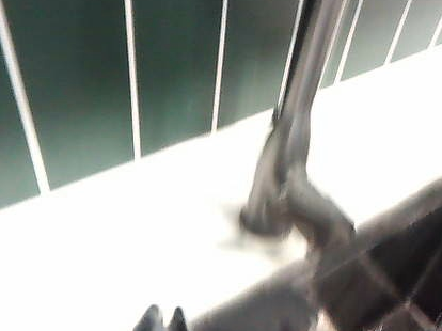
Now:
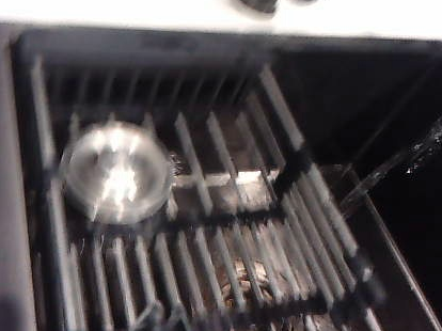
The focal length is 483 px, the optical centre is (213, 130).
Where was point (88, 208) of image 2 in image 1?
out of view
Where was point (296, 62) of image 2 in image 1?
[334, 278]
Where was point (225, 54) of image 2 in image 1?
out of view
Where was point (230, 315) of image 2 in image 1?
out of view
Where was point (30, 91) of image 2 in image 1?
out of view
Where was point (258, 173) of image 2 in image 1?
out of view
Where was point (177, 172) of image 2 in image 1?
out of view
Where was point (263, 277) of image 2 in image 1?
out of view
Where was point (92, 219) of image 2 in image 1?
out of view
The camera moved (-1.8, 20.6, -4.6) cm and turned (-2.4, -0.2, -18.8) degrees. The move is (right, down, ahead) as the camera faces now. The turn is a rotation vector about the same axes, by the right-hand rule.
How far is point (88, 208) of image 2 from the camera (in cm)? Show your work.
In image 1: out of view, so can't triangulate
Depth ≈ 34.8 cm
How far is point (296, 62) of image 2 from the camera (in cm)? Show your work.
In image 1: (334, 278)
Lens distortion: small
Without the rotation = (334, 278) rotated by (2.4, 0.2, 18.8) degrees = (284, 287)
Disparity in y = 287 − 62 = 225 px
Pixels from centre = 287 − 130 = 157 px
Depth = (focal length × move down − pixels from centre × move ahead) / disparity = (483 × 20.6 − 157 × (-4.6)) / 225 = (9949.8 − (-722.2)) / 225 = 10672 / 225 = 47.4 cm
